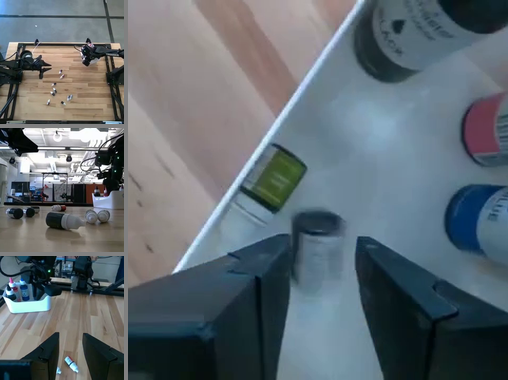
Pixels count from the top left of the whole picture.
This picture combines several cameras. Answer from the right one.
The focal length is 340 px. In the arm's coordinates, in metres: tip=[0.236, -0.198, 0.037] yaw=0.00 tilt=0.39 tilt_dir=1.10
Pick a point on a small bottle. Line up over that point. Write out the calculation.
Small bottle: at (318, 245)
Spot straight below the gripper: (306, 235)
Error right in the image ~ 0.005 m
Error up in the image ~ -0.004 m
Image right, in the arm's axes = (cos(yaw), sin(yaw)) = (cos(0.00), sin(0.00)) = (1.000, 0.000)
Image up, in the arm's axes = (-sin(yaw), cos(yaw)) = (0.000, 1.000)
Move = error right * image right + error up * image up = 0.005 * (1.000, 0.000) + (-0.004) * (0.000, 1.000) = (0.005, -0.004) m
Goal = tip + move = (0.236, -0.198) + (0.005, -0.004) = (0.241, -0.202) m
Length of the move = sqrt(0.005**2 + (-0.004)**2) = 0.006 m
Lined up before moving (within 0.02 m)? 0.006 < 0.02, so yes
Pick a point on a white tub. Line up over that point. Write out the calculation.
White tub: at (394, 126)
Spot straight below the gripper: (306, 235)
Error right in the image ~ 0.045 m
Error up in the image ~ 0.049 m
Image right, in the arm's axes = (cos(yaw), sin(yaw)) = (cos(0.00), sin(0.00)) = (1.000, 0.000)
Image up, in the arm's axes = (-sin(yaw), cos(yaw)) = (0.000, 1.000)
Move = error right * image right + error up * image up = 0.045 * (1.000, 0.000) + 0.049 * (0.000, 1.000) = (0.045, 0.049) m
Goal = tip + move = (0.236, -0.198) + (0.045, 0.049) = (0.281, -0.149) m
Length of the move = sqrt(0.045**2 + 0.049**2) = 0.067 m
Lined up before moving (within 0.02 m)? 0.067 >= 0.02, so no
